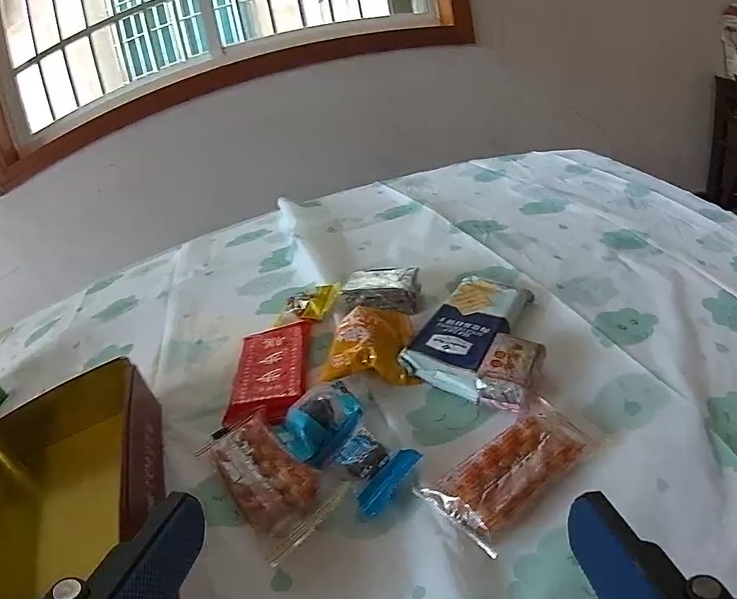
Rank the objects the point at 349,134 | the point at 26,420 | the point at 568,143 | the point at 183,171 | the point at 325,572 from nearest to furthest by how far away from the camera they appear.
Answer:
1. the point at 325,572
2. the point at 26,420
3. the point at 183,171
4. the point at 349,134
5. the point at 568,143

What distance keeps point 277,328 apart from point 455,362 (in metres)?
0.159

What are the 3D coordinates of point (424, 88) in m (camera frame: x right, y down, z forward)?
(0.167, -0.674, 1.255)

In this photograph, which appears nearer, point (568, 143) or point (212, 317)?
point (212, 317)

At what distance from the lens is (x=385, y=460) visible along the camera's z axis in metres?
0.218

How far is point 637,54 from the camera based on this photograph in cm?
134.2

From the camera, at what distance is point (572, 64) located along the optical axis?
1321 mm

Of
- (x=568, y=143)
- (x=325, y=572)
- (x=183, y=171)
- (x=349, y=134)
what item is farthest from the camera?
(x=568, y=143)

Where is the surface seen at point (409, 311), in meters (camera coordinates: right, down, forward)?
(0.033, 0.010, 0.352)

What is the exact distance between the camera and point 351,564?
0.604 ft

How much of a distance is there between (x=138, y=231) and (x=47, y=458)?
105.9 cm

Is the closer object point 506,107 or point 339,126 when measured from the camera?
point 339,126

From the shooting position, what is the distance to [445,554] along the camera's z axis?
17.8 centimetres

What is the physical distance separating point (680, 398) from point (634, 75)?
5.865 feet

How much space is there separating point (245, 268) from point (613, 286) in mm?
393

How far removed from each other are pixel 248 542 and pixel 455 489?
11.7cm

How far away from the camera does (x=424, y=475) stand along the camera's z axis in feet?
0.730

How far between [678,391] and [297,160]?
3.943ft

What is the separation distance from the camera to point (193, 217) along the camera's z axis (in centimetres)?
122.8

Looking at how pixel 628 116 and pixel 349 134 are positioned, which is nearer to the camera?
pixel 349 134

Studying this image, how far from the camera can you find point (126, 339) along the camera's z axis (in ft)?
1.381

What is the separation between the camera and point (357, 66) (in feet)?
3.836

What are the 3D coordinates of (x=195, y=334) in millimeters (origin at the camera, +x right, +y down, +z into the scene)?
(-167, 29, 394)
